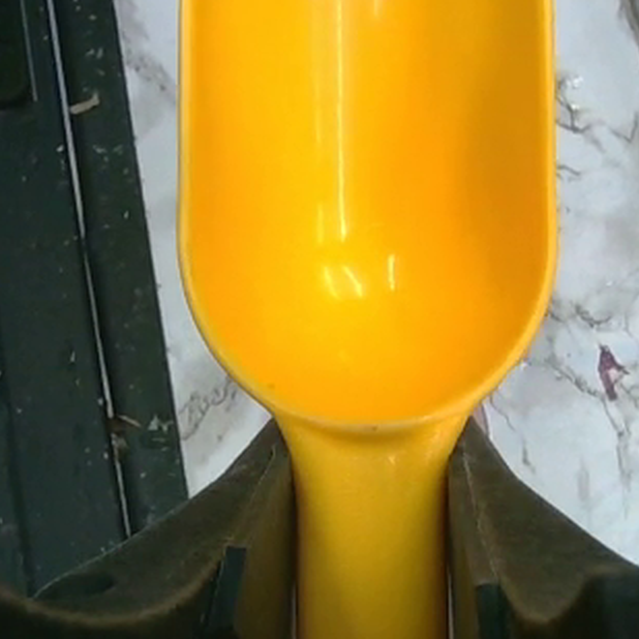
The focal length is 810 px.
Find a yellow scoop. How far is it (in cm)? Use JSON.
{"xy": [369, 228], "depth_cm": 14.9}
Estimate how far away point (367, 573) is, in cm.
11.1
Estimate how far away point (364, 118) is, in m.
0.150
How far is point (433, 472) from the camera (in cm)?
11.6
